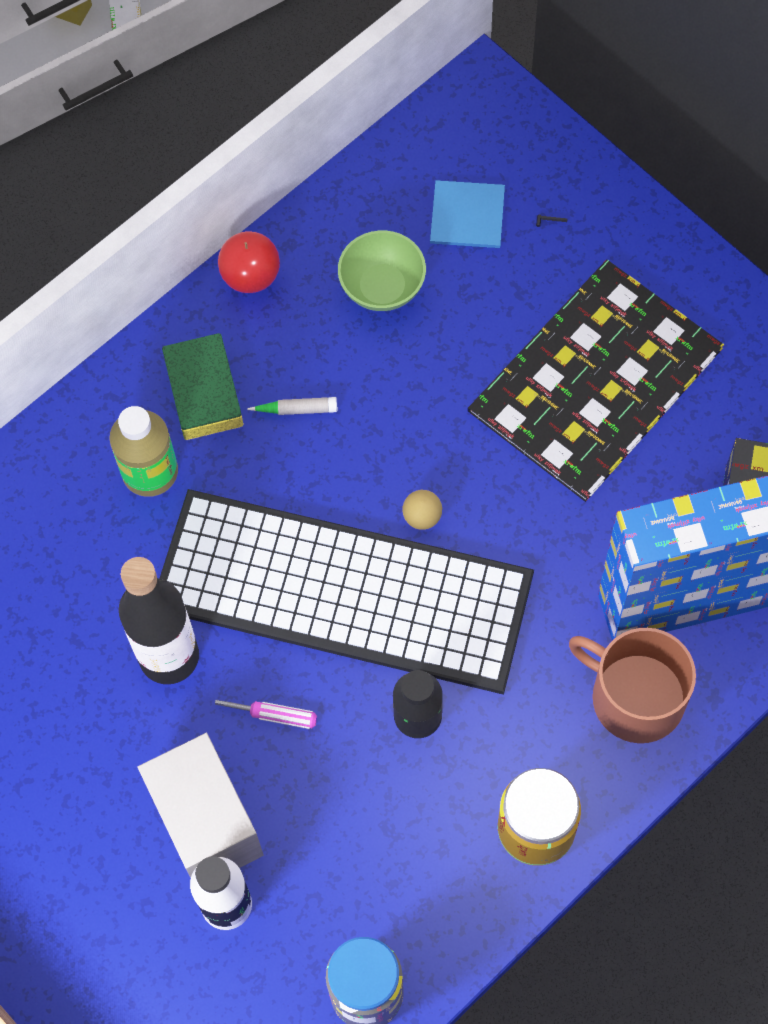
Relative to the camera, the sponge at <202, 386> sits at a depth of 2.06 meters.
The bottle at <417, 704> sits 1.87 meters from the camera.
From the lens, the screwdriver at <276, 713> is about 1.95 meters away.
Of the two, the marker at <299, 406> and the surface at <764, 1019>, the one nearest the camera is the marker at <299, 406>.
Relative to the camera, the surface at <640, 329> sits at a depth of 2.10 meters.
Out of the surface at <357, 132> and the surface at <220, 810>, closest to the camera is the surface at <220, 810>.
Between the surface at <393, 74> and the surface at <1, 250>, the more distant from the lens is the surface at <1, 250>.
